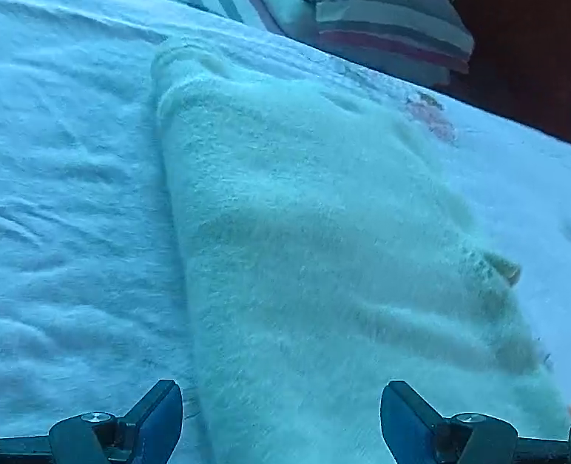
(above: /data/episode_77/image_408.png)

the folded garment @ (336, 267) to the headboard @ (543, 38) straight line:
156.7 cm
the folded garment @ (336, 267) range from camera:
24.3 cm
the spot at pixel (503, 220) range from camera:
48.2 cm
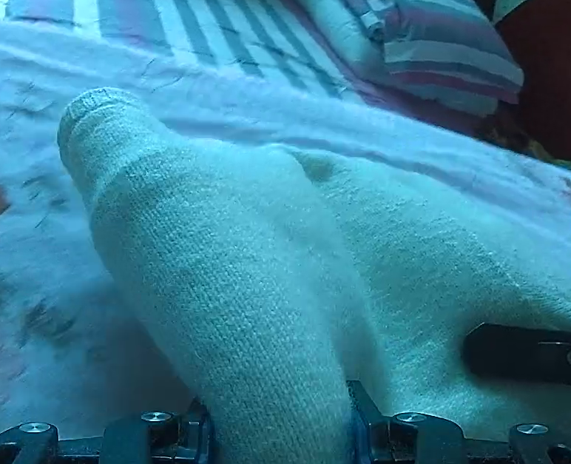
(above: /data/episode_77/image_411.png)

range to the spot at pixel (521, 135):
166.5 cm
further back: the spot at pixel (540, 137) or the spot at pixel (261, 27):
The spot at pixel (540, 137)
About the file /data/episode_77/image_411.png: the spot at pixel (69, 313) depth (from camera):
23.8 cm
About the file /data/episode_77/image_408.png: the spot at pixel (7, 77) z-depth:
29.3 cm
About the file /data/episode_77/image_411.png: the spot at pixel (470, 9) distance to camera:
152.5 cm
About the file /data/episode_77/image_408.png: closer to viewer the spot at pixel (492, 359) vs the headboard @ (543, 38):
The spot at pixel (492, 359)
